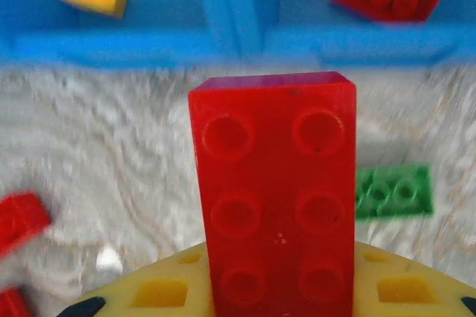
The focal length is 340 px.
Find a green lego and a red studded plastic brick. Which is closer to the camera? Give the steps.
Green lego: pixel (393, 192), depth ≈ 20.6 cm
Red studded plastic brick: pixel (274, 135), depth ≈ 6.1 cm
Depths: 6.1 < 20.6
Closer: red studded plastic brick
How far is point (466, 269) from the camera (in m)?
0.218
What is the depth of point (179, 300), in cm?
7.1
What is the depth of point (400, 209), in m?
0.206
